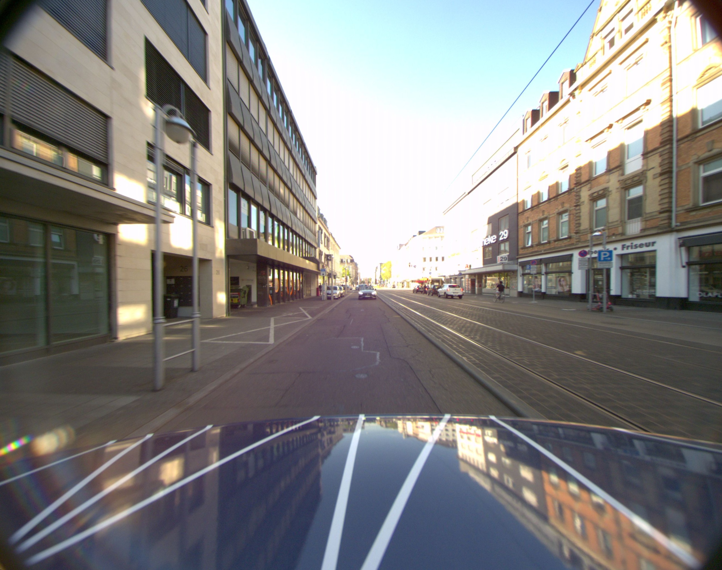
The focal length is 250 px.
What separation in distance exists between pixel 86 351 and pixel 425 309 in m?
13.0

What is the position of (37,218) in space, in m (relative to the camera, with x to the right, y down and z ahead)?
(-6.56, -1.39, 5.12)

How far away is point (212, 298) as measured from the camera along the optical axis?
36.4 feet

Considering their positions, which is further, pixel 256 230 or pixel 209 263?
pixel 256 230

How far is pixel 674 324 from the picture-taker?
32.7 ft

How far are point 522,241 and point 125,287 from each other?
30.9m

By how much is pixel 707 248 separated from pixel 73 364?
2488 cm

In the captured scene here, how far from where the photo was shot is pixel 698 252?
514 inches

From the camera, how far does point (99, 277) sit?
6609 mm

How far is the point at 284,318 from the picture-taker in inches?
503

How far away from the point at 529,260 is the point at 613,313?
9.65 meters

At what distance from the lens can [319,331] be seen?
9429mm

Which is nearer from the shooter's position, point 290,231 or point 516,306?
point 516,306

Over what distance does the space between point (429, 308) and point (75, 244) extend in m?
14.7

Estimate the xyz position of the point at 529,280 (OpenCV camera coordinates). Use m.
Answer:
(17.77, -0.80, 26.98)

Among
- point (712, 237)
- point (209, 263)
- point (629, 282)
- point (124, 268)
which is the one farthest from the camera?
point (629, 282)

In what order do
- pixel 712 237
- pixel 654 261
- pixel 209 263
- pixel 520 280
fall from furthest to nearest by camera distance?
pixel 520 280 > pixel 654 261 > pixel 712 237 > pixel 209 263

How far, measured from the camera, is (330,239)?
47.3 m

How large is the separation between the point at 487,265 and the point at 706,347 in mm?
25847

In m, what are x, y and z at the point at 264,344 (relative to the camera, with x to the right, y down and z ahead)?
(-2.85, 1.64, 7.39)

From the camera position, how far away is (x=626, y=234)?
15.9 m

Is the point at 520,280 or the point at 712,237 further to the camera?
the point at 520,280

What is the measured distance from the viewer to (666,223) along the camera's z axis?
44.8ft
